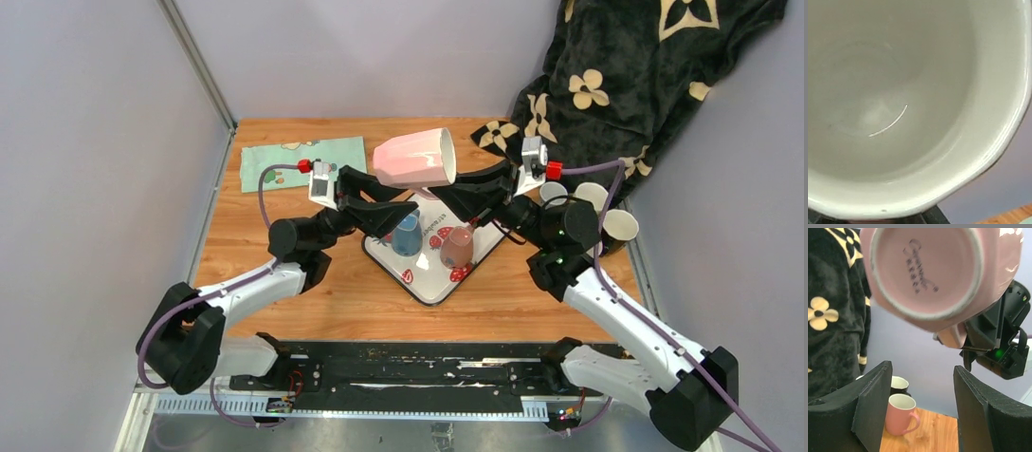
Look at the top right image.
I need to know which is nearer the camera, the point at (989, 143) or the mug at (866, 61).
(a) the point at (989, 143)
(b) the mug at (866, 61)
(a)

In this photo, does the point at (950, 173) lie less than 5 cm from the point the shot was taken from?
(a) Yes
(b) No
(b)

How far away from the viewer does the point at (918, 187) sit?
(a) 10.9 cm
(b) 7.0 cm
(a)

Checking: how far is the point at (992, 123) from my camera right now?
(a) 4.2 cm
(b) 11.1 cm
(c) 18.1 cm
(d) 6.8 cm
(b)

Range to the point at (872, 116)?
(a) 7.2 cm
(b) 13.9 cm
(b)

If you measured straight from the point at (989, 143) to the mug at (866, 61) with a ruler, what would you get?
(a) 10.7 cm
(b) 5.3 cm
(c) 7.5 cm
(b)

